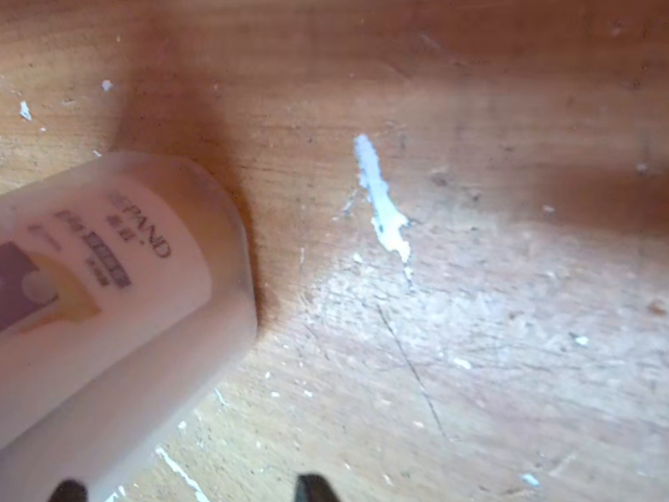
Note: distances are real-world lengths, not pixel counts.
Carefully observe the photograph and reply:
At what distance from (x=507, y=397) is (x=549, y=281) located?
2.9cm

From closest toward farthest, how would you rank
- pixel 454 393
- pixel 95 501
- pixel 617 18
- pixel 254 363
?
1. pixel 617 18
2. pixel 95 501
3. pixel 454 393
4. pixel 254 363

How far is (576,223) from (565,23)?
0.034 metres

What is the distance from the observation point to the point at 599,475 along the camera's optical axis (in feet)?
0.458

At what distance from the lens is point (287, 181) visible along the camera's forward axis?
0.483 ft

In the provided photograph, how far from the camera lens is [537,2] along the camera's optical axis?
108 mm

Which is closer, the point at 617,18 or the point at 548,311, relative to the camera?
the point at 617,18

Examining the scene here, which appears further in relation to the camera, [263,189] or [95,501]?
[263,189]

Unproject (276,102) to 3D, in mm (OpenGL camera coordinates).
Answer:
(-15, 34, -139)

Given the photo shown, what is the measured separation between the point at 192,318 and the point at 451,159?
0.069 metres

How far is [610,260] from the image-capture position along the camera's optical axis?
0.121m

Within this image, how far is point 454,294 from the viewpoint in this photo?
0.453 feet

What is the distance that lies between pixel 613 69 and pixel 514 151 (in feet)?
0.066

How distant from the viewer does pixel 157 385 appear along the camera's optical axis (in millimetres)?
132

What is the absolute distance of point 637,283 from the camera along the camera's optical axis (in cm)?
12.0

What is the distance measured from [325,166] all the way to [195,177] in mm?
40

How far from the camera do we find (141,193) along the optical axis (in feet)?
0.458

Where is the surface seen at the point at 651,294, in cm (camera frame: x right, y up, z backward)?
(5.3, -0.6, -12.0)

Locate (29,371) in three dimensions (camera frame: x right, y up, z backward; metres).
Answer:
(-0.057, -0.021, -0.100)

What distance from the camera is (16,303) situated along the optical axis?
0.102 metres

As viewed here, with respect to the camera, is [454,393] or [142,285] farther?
[454,393]

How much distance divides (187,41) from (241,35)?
0.060ft

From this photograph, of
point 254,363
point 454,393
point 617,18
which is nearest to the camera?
point 617,18
